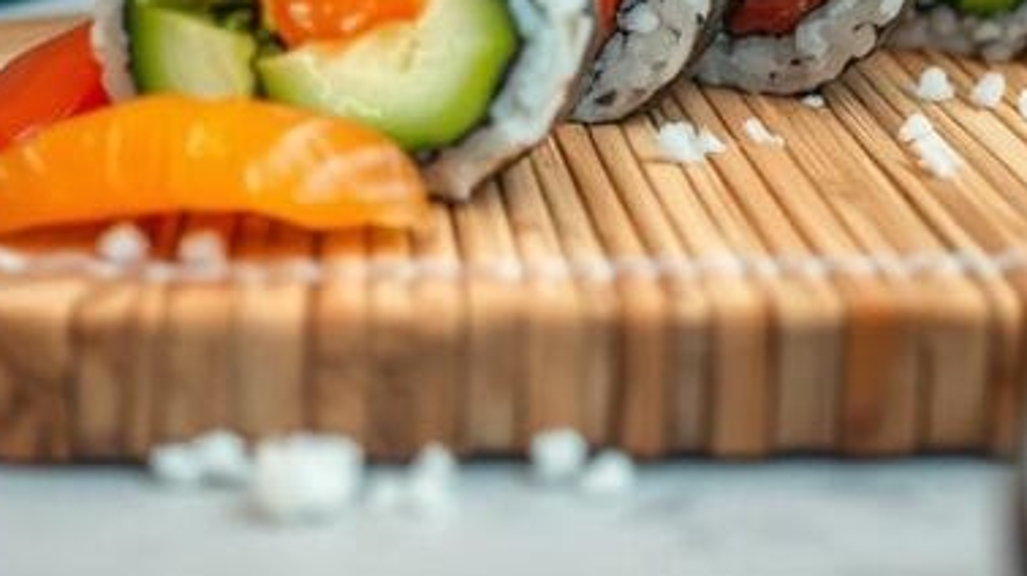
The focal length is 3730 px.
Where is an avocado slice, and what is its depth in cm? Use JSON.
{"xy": [408, 66], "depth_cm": 45.2}
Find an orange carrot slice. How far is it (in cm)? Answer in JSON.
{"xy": [196, 167], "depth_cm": 43.5}
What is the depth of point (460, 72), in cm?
45.3
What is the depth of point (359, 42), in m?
0.454
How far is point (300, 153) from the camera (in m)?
0.438
